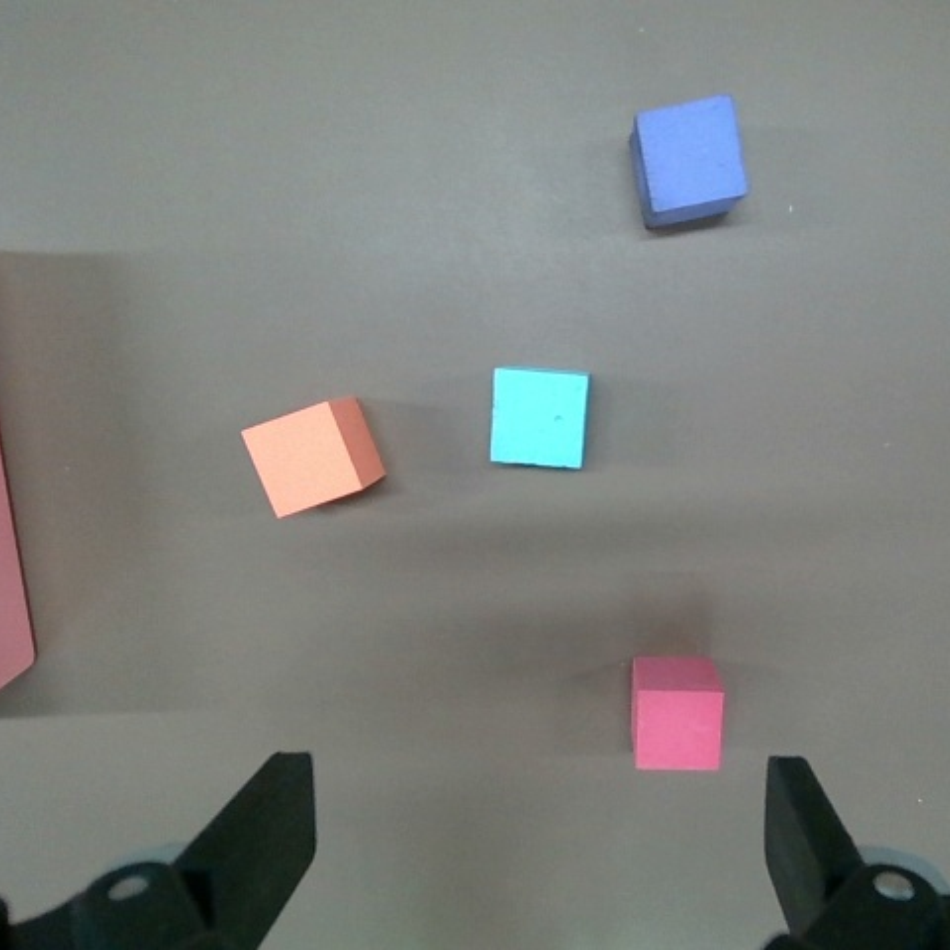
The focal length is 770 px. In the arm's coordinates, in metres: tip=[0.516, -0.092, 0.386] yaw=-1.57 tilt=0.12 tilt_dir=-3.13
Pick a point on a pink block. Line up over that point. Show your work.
Pink block: pixel (675, 701)
Spot straight below the gripper: (576, 459)
Error right in the picture ≈ 0.064 m
Error up in the picture ≈ -0.157 m
Picture right, in the arm's axes = (cos(yaw), sin(yaw)) = (cos(-1.57), sin(-1.57)) = (0.001, -1.000)
Picture up, in the arm's axes = (-sin(yaw), cos(yaw)) = (1.000, 0.001)
Move = error right × picture right + error up × picture up = 0.064 × (0.001, -1.000) + (-0.157) × (1.000, 0.001) = (-0.157, -0.064) m
New position = tip + move = (0.516, -0.092) + (-0.157, -0.064) = (0.359, -0.156) m
Length of the move = √((-0.157)² + (-0.064)²) = 0.170 m
Lined up to begin with (within 0.02 m)? 0.170 ≥ 0.02, so no
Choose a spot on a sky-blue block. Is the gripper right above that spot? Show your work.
Sky-blue block: pixel (685, 147)
Spot straight below the gripper: (576, 459)
Error right in the picture ≈ 0.072 m
Error up in the picture ≈ 0.197 m
Picture right, in the arm's axes = (cos(yaw), sin(yaw)) = (cos(-1.57), sin(-1.57)) = (0.001, -1.000)
Picture up, in the arm's axes = (-sin(yaw), cos(yaw)) = (1.000, 0.001)
Move = error right × picture right + error up × picture up = 0.072 × (0.001, -1.000) + 0.197 × (1.000, 0.001) = (0.197, -0.072) m
New position = tip + move = (0.516, -0.092) + (0.197, -0.072) = (0.713, -0.164) m
Length of the move = √(0.197² + (-0.072)²) = 0.210 m
Lined up (within 0.02 m)? 0.210 ≥ 0.02, so no
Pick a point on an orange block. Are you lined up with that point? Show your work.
Orange block: pixel (315, 456)
Spot straight below the gripper: (576, 459)
Error right in the picture ≈ -0.162 m
Error up in the picture ≈ 0.017 m
Picture right, in the arm's axes = (cos(yaw), sin(yaw)) = (cos(-1.57), sin(-1.57)) = (0.001, -1.000)
Picture up, in the arm's axes = (-sin(yaw), cos(yaw)) = (1.000, 0.001)
Move = error right × picture right + error up × picture up = -0.162 × (0.001, -1.000) + 0.017 × (1.000, 0.001) = (0.017, 0.162) m
New position = tip + move = (0.516, -0.092) + (0.017, 0.162) = (0.533, 0.070) m
Length of the move = √(0.017² + 0.162²) = 0.163 m
Lined up (within 0.02 m)? 0.163 ≥ 0.02, so no
